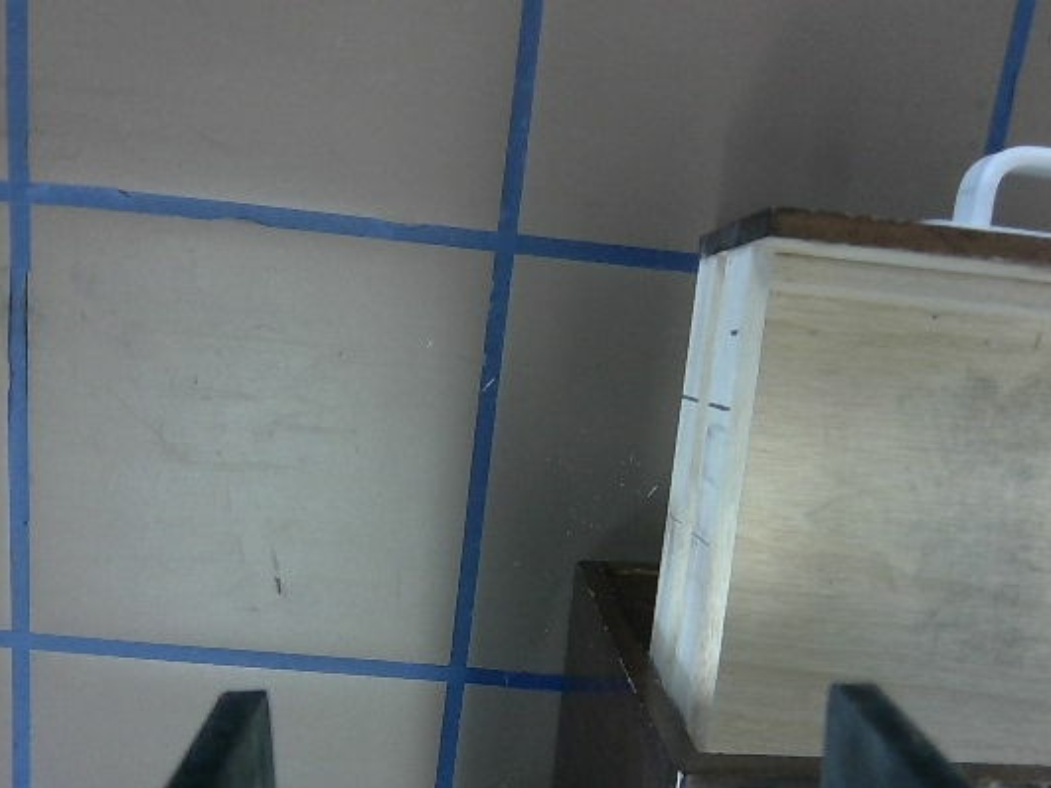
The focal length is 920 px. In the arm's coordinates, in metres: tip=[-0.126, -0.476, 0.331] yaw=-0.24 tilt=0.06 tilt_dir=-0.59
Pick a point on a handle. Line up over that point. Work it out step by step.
Handle: pixel (1030, 158)
Where the gripper would land: (479, 403)
Error right in the picture ≈ 0.188 m
Error up in the picture ≈ 0.104 m
Picture right, in the arm's axes = (cos(yaw), sin(yaw)) = (cos(-0.24), sin(-0.24)) = (0.971, -0.238)
Picture up, in the arm's axes = (-sin(yaw), cos(yaw)) = (0.238, 0.971)
Move = error right × picture right + error up × picture up = 0.188 × (0.971, -0.238) + 0.104 × (0.238, 0.971) = (0.207, 0.056) m
Goal = tip + move = (-0.126, -0.476) + (0.207, 0.056) = (0.081, -0.420) m
Length of the move = √(0.207² + 0.056²) = 0.214 m
Lined up already (within 0.02 m)? 0.214 ≥ 0.02, so no
